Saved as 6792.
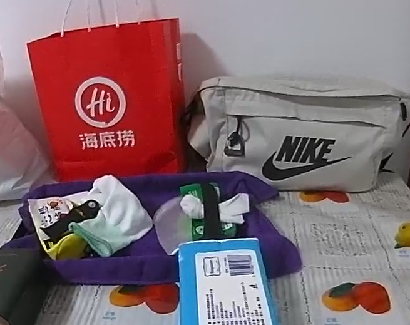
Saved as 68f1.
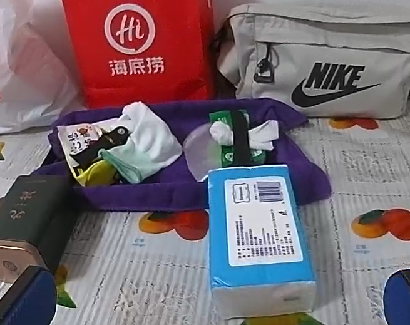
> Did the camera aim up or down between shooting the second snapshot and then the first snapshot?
Up
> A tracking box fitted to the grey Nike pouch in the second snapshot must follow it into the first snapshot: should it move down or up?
Down
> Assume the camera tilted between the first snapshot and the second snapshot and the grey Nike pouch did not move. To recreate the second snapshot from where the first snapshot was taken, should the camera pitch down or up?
Down
